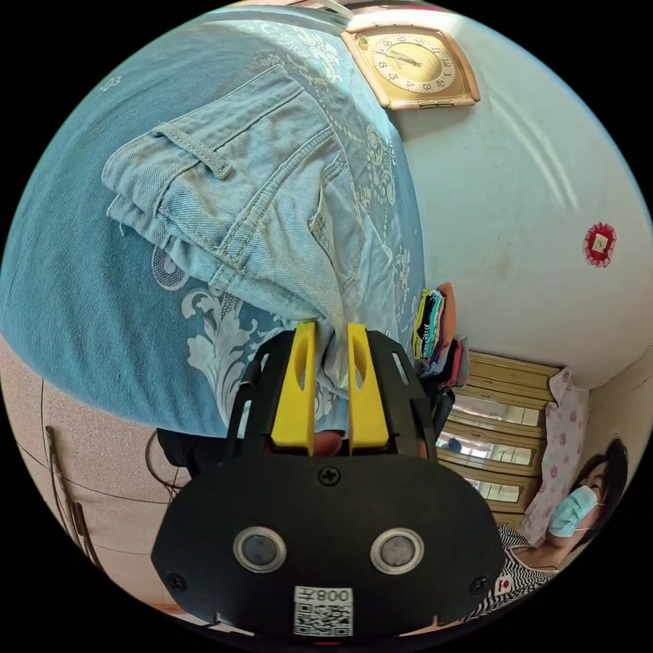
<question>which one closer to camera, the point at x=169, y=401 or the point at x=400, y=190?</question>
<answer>the point at x=169, y=401</answer>
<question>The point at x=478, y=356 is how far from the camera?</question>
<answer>about 2100 mm</answer>
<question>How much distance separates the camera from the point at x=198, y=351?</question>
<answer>about 199 mm</answer>
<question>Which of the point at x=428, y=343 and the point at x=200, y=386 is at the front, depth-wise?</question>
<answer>the point at x=200, y=386</answer>
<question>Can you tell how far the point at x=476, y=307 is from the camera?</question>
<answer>about 1469 mm</answer>
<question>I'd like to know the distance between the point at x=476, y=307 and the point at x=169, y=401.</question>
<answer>about 2048 mm</answer>
